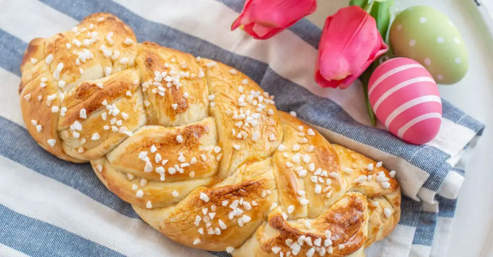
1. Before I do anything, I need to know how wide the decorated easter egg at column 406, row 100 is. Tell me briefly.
Around 4.1 cm, I'd say.
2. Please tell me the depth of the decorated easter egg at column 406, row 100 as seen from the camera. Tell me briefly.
42.4 cm or so.
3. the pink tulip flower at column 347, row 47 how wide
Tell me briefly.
About 3.6 cm.
